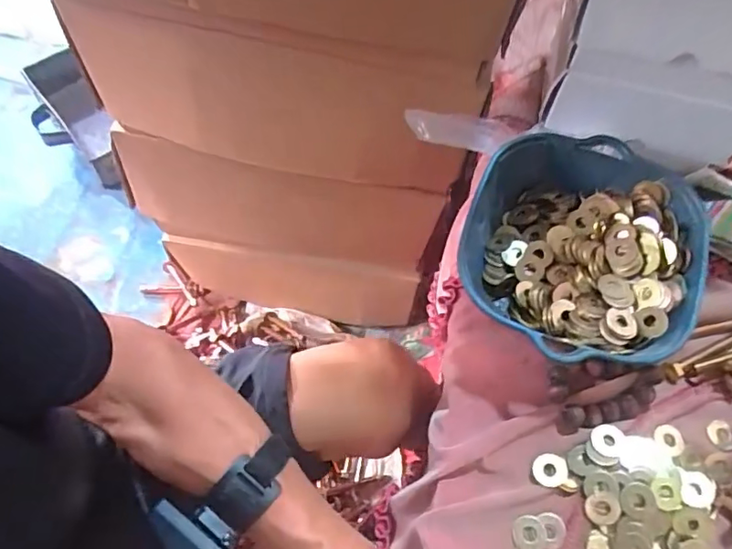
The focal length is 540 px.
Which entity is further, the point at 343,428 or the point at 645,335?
the point at 343,428

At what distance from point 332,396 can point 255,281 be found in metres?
0.449

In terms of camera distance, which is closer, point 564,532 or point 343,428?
point 564,532

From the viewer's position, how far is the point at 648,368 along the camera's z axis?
42.9 cm

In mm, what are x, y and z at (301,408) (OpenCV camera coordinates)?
(-55, 116, 475)

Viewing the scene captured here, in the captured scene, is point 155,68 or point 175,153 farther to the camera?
point 175,153

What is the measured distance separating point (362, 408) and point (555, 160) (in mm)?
276

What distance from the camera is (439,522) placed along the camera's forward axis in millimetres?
409

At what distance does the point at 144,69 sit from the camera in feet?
1.725

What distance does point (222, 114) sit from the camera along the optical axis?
55.3 cm

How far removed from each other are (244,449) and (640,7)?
0.419m

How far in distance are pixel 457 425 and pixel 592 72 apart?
12.45 inches

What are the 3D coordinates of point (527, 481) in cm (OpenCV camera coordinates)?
(12.5, 16.0, 41.2)

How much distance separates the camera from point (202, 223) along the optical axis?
2.386 ft

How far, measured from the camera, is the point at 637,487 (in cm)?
39.0

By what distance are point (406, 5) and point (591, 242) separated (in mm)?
238

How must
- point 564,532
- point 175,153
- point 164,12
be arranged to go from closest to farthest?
1. point 564,532
2. point 164,12
3. point 175,153

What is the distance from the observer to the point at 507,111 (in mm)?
549

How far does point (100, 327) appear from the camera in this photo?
1.157ft

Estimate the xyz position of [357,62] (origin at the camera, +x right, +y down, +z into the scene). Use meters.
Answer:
(-0.006, -0.179, 0.461)

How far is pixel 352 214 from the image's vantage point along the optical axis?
68.0cm

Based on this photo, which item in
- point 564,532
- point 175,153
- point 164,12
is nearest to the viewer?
point 564,532

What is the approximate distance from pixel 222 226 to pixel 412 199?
10.12 inches
